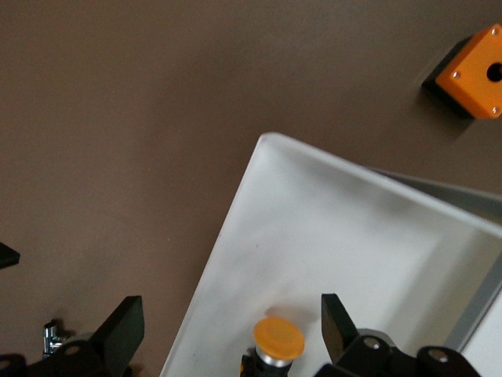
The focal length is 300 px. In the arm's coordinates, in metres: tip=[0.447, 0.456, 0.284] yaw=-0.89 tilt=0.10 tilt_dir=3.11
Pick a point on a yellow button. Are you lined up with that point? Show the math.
Yellow button: at (278, 340)
Where the gripper would land: (243, 252)
Offset right in the picture ≈ 0.027 m
Offset up in the picture ≈ -0.058 m
Picture right, in the arm's axes = (cos(yaw), sin(yaw)) = (cos(-0.89), sin(-0.89)) = (0.629, -0.777)
Picture up, in the arm's axes = (-sin(yaw), cos(yaw)) = (0.777, 0.629)
Move = offset right · picture right + offset up · picture up = 0.027 · (0.629, -0.777) + (-0.058) · (0.777, 0.629) = (-0.028, -0.057) m
Target = tip + move = (0.447, 0.456) + (-0.028, -0.057) = (0.419, 0.399) m
Distance to move = √((-0.028)² + (-0.057)²) = 0.064 m
Lined up (within 0.02 m)? 0.064 ≥ 0.02, so no
